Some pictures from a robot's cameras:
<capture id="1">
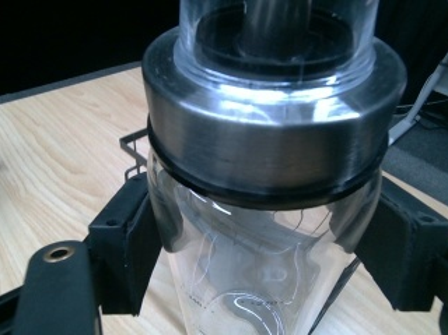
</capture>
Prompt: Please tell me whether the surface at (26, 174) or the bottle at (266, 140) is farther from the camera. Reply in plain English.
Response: Of the two, the surface at (26, 174) and the bottle at (266, 140), the farther is the surface at (26, 174).

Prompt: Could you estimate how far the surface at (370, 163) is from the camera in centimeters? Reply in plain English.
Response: The distance between the lens and the surface at (370, 163) is 6.0 centimetres.

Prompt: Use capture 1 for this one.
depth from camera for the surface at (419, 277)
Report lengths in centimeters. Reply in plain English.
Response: The surface at (419, 277) sits 7.1 centimetres from the camera.

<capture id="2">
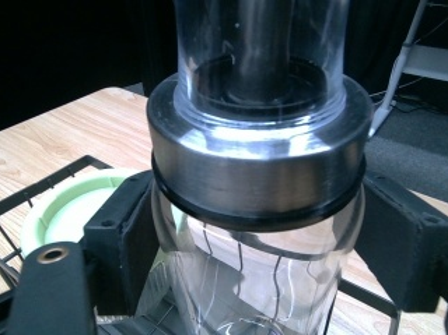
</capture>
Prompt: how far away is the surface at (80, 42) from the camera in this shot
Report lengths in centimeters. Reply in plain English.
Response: The image puts the surface at (80, 42) at a depth of 140.4 centimetres.

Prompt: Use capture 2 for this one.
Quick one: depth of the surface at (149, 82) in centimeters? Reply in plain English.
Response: The surface at (149, 82) sits 163.6 centimetres from the camera.

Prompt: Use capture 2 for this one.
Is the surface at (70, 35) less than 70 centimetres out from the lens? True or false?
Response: False.

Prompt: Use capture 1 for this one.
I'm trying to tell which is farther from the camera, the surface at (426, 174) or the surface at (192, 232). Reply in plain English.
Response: Of the pair the surface at (426, 174) and the surface at (192, 232), the one farther out is the surface at (426, 174).

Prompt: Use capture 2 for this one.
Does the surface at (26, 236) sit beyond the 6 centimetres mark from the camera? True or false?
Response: True.

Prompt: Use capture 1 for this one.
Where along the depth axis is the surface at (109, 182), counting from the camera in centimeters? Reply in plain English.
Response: The camera sees the surface at (109, 182) at a depth of 38.4 centimetres.

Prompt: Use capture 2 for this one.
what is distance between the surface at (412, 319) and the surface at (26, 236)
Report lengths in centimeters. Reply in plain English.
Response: Going straight from the surface at (412, 319) to the surface at (26, 236) covers 27.6 centimetres.

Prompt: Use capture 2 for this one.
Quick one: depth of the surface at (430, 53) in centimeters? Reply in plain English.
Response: Judging by eye, the surface at (430, 53) is 146.9 centimetres from the camera.

